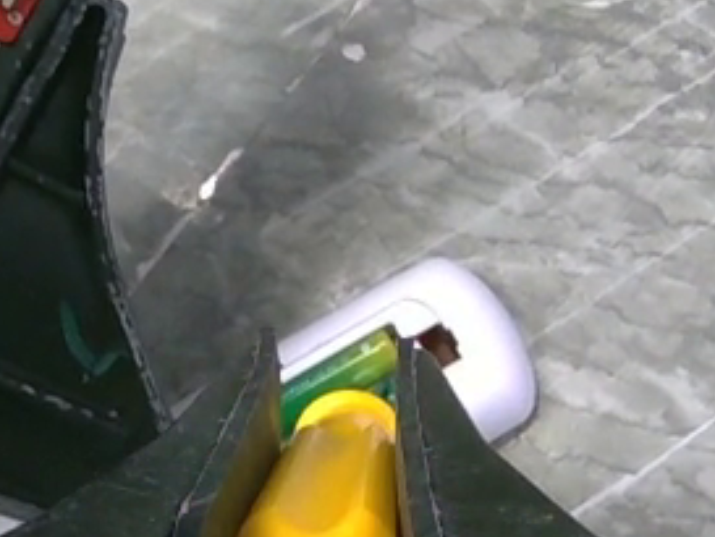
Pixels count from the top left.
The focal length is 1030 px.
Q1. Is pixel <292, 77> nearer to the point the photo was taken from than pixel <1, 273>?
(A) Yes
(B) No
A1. B

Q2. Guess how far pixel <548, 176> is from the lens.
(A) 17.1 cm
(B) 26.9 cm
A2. B

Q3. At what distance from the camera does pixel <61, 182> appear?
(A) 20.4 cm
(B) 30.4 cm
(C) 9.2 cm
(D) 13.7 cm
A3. A

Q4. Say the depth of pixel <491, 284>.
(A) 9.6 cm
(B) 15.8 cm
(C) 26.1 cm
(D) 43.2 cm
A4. C

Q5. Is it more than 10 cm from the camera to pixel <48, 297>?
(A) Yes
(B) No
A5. A

